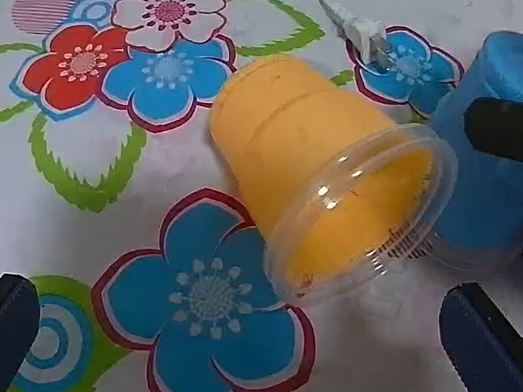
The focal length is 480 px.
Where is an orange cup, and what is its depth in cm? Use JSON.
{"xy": [346, 175], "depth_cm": 13.7}
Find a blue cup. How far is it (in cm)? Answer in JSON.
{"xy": [490, 210], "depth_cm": 16.9}
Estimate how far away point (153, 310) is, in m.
0.175
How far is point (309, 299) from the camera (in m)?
0.183
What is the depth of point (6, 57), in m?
0.256
